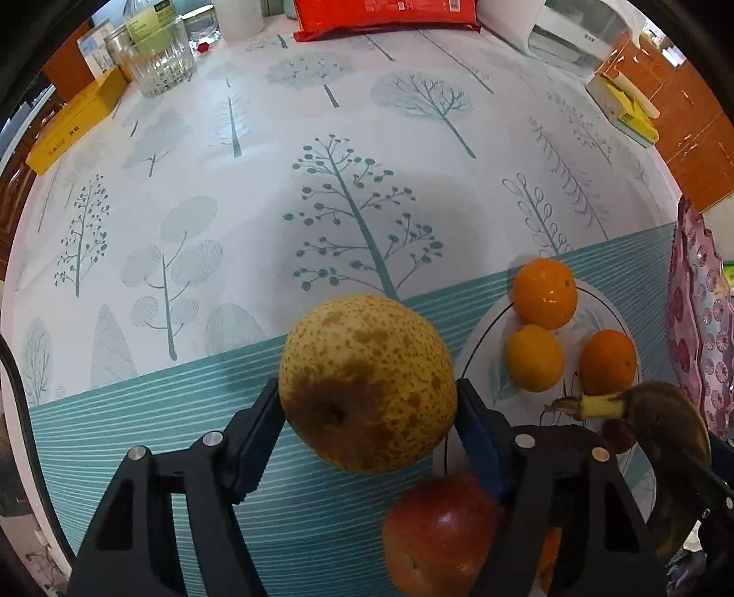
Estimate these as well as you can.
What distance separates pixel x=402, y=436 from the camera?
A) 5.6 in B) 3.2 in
B
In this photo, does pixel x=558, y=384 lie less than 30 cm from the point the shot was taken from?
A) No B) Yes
B
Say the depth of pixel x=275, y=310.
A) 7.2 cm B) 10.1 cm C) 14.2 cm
C
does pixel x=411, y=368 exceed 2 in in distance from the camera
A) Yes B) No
A
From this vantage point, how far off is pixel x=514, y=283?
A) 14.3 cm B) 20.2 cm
A
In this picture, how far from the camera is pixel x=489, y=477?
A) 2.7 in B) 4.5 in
A
